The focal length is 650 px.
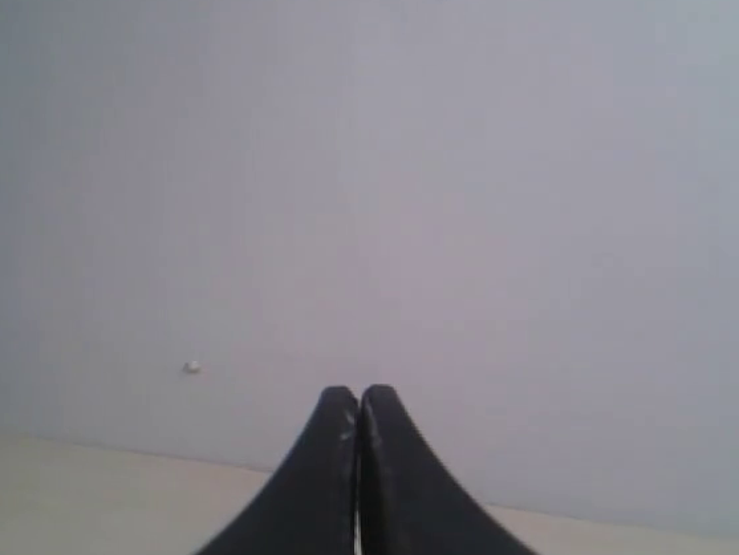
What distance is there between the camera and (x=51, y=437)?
87.3cm

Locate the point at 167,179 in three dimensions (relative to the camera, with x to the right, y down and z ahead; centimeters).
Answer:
(-22.8, -11.1, 73.4)

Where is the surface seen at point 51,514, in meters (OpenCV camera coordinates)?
(-0.342, 0.254, 0.713)

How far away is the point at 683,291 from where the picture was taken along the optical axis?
0.60 meters

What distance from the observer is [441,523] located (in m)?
0.08

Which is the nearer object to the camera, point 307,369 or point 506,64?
point 506,64

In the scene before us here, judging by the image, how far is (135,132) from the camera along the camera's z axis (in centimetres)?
72.9

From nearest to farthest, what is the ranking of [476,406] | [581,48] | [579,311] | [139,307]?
[581,48], [579,311], [476,406], [139,307]

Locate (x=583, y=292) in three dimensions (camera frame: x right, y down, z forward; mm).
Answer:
(203, 14, 630)

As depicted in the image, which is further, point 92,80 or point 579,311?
point 92,80

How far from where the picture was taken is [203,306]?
77.0 cm

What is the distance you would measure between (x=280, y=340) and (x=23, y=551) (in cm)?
32.6

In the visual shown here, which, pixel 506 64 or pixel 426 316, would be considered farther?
pixel 426 316

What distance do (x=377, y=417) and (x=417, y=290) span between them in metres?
0.58

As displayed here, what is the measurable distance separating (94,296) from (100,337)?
0.178ft

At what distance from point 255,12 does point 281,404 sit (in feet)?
1.43

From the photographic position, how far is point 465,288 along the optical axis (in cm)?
66.5

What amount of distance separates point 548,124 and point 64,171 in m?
0.56

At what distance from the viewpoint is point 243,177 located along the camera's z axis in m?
0.70

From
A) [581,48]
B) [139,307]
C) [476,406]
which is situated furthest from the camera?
[139,307]

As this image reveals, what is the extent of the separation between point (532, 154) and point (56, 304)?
0.61 metres

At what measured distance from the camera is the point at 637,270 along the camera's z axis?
0.61 meters

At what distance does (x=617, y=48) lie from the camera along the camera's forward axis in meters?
0.56
